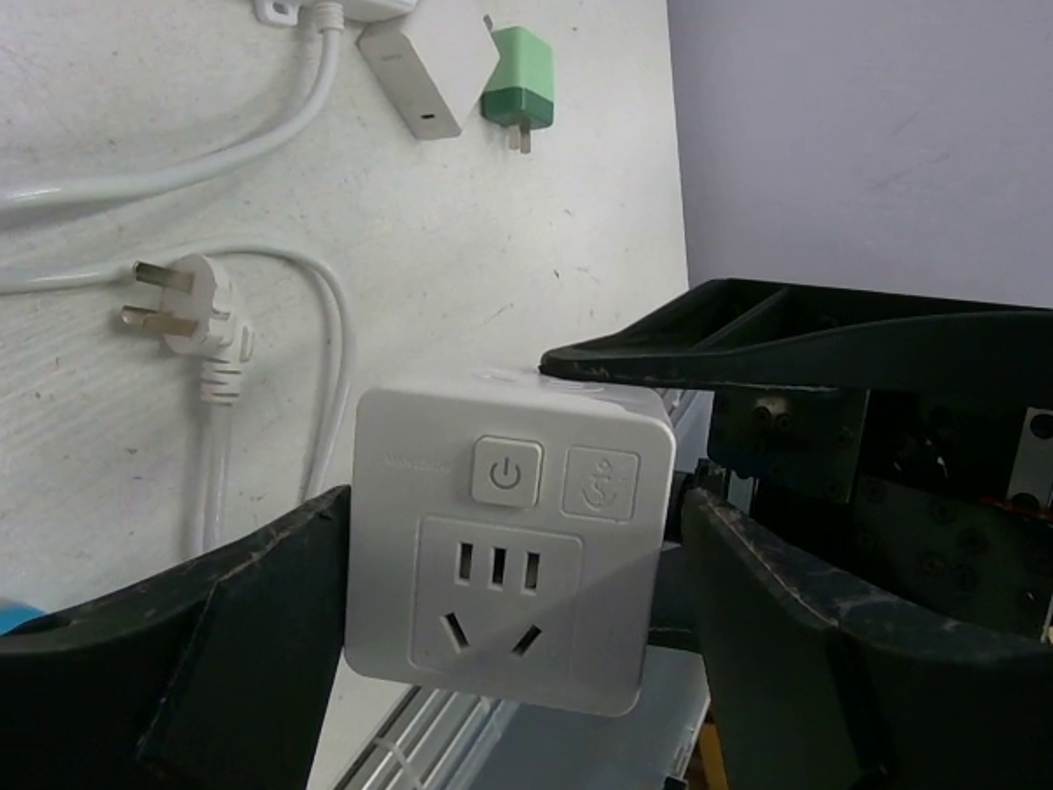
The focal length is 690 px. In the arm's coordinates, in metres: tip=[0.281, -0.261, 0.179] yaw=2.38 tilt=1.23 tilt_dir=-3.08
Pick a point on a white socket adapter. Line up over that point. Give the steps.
White socket adapter: at (510, 490)
Where the gripper would land: (100, 448)
Gap right in the picture ≈ -0.020 m, after correcting for the viewing angle (in raw pixels, the point is right of the landing spot)
Gap up in the picture ≈ 0.008 m, after correcting for the viewing angle (in raw pixels, the point is below the landing spot)
Picture right, in the arm's axes = (cos(yaw), sin(yaw)) = (cos(2.38), sin(2.38)) = (-0.724, 0.690)
Picture up, in the arm's axes = (-sin(yaw), cos(yaw)) = (-0.690, -0.724)
Move = gap right × picture right + gap up × picture up = -0.020 × (-0.724, 0.690) + 0.008 × (-0.690, -0.724) = (0.009, -0.020) m
Goal = tip + move = (0.281, -0.261) + (0.009, -0.020) = (0.290, -0.281) m
Distance to move = √(0.009² + (-0.020)²) = 0.022 m
Lined up before moving (within 0.02 m)? 0.022 ≥ 0.02, so no
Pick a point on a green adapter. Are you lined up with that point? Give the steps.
Green adapter: at (517, 100)
Where the gripper would land: (100, 448)
Gap right in the picture ≈ 0.214 m
Gap up in the picture ≈ 0.167 m
Picture right, in the arm's axes = (cos(yaw), sin(yaw)) = (cos(2.38), sin(2.38)) = (-0.724, 0.690)
Picture up, in the arm's axes = (-sin(yaw), cos(yaw)) = (-0.690, -0.724)
Move = gap right × picture right + gap up × picture up = 0.214 × (-0.724, 0.690) + 0.167 × (-0.690, -0.724) = (-0.270, 0.027) m
Goal = tip + move = (0.281, -0.261) + (-0.270, 0.027) = (0.011, -0.234) m
Distance to move = √((-0.270)² + 0.027²) = 0.271 m
Lined up (within 0.02 m)? 0.271 ≥ 0.02, so no
